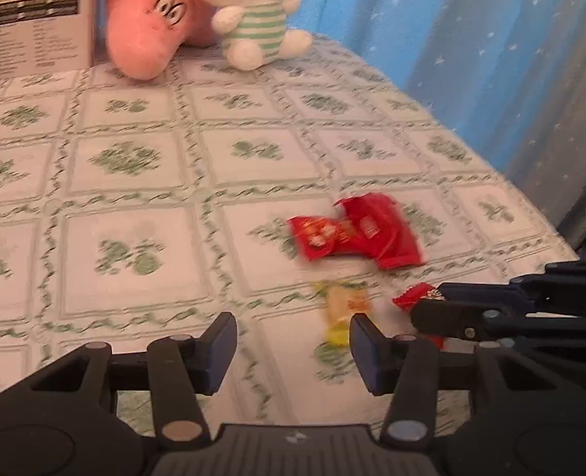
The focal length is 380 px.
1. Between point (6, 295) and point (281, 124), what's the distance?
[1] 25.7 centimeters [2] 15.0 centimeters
1
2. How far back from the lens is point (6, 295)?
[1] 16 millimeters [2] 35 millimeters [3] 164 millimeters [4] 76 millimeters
3
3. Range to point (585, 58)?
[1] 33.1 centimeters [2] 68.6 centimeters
2
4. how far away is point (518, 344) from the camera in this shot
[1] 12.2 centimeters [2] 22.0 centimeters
1
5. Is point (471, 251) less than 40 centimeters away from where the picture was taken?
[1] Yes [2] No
1
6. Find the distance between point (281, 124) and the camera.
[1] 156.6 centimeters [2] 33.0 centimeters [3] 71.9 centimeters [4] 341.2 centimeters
2
